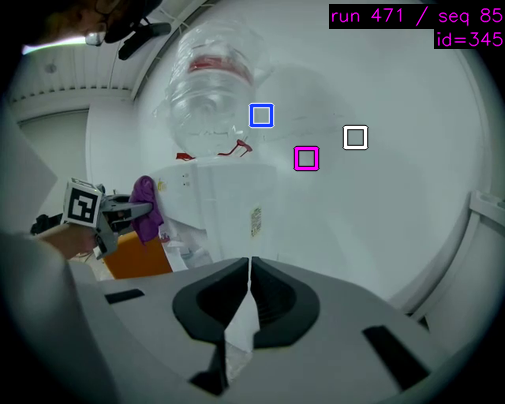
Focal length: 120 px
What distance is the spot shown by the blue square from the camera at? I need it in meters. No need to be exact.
0.44 m

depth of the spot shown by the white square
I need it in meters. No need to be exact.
0.30 m

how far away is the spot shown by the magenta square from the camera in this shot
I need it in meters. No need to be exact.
0.40 m

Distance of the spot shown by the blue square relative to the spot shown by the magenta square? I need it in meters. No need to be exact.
0.27 m

